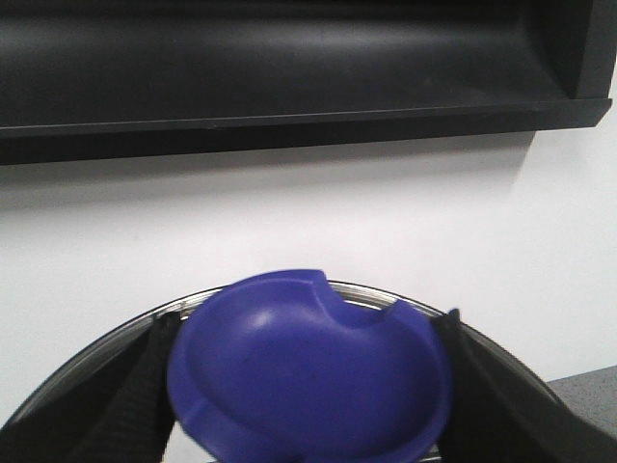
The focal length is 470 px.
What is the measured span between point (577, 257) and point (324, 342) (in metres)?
0.498

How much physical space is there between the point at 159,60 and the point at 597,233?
0.471 m

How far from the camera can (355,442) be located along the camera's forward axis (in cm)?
9.1

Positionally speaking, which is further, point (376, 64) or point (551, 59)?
point (551, 59)

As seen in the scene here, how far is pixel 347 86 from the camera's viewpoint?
345 mm

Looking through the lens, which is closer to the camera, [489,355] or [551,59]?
[489,355]

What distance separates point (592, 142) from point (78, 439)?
0.535 meters

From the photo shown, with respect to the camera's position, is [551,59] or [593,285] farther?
[593,285]

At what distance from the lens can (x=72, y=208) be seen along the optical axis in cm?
35.5

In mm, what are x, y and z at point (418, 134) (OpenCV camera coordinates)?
(82, -58, 357)

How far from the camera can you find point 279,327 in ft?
0.366

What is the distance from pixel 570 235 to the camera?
50.6 centimetres

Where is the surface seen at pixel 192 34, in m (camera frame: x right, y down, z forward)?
(-0.079, -0.121, 0.324)

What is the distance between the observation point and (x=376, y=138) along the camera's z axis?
1.142ft

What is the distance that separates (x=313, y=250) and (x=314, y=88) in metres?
0.149

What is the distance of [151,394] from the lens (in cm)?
9.1

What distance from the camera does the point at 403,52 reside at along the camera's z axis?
36.7cm

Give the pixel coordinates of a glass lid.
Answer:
(88, 352)
